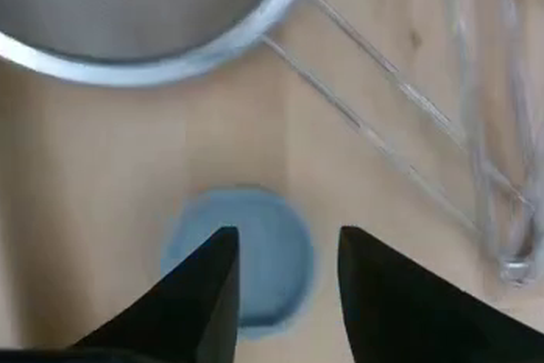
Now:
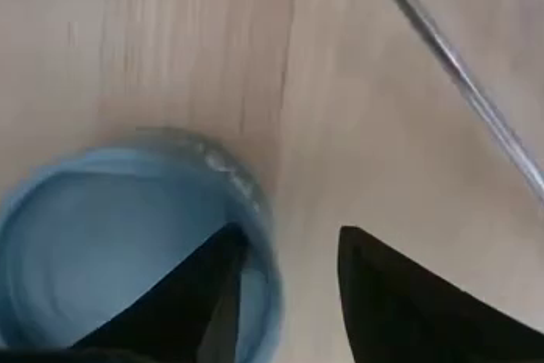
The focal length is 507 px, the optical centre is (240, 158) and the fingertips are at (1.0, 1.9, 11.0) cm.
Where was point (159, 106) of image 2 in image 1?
[223, 174]
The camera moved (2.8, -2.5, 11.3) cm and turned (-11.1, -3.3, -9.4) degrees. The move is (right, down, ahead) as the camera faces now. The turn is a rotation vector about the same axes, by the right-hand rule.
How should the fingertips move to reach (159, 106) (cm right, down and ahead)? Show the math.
Match in image 1: (223, 174)
Lens distortion: small
With the camera's turn undone = (223, 174) rotated by (11.1, 3.3, 9.4) degrees = (258, 75)
Parallax in x = 258 − 159 = 99 px
Pixels from centre = 258 − 240 = 18 px
Depth = (focal length × move right − pixels from centre × move ahead) ÷ parallax = (507 × 2.8 − 18 × 11.3) ÷ 99 = (1419.6 − 203.4) ÷ 99 = 1216.2 ÷ 99 = 12.3 cm
Right of the camera = (x − centre x) × depth ÷ focal length = (159 − 240) × 12.3 ÷ 507 = -2.0 cm
Down from the camera = (y − centre y) × depth ÷ focal length = (106 − 158) × 12.3 ÷ 507 = -1.3 cm
From the fingertips = (right, down, depth) − fingertips = (-2.0, -1.3, 12.3) − (1.0, 1.9, 11.0) = (-3.0, -3.2, 1.3) cm
Would the fingertips close on that exact spot? no
